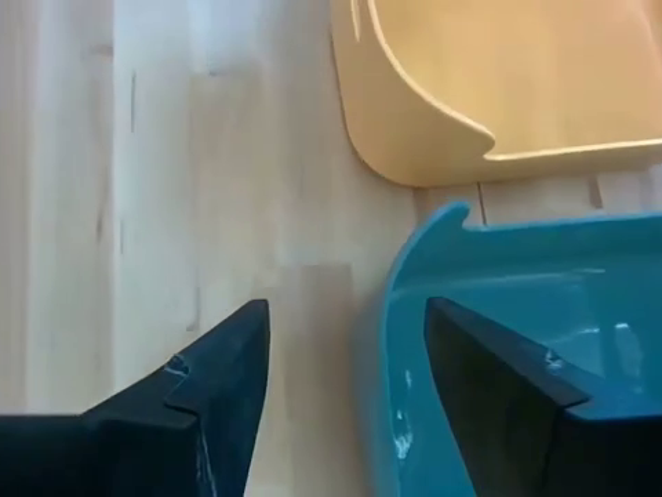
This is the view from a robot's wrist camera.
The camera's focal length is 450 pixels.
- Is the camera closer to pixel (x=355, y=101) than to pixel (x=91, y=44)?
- yep
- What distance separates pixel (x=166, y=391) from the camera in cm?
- 6.3 cm
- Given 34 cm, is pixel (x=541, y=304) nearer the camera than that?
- yep
